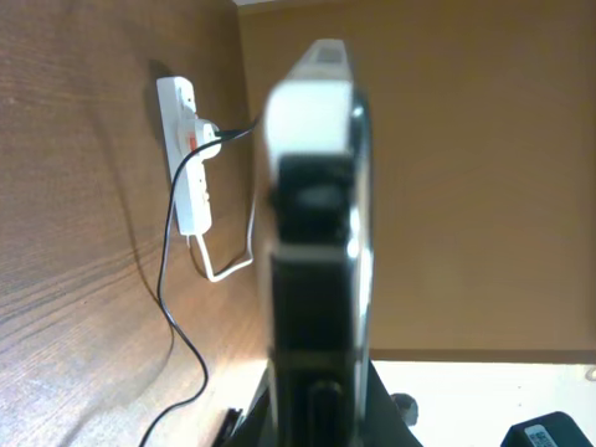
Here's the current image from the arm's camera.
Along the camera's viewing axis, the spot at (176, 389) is 51.7 cm out.
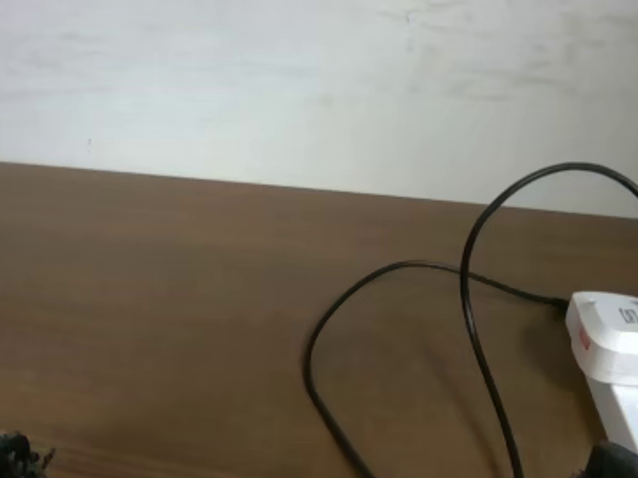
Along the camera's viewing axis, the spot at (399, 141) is 60.4 cm out.
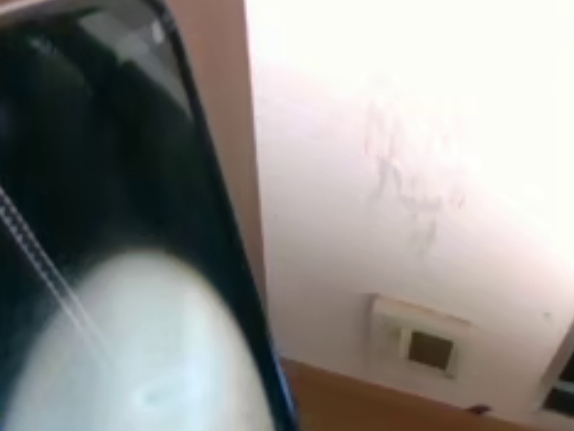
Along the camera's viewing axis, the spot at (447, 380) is 102.9 cm out.
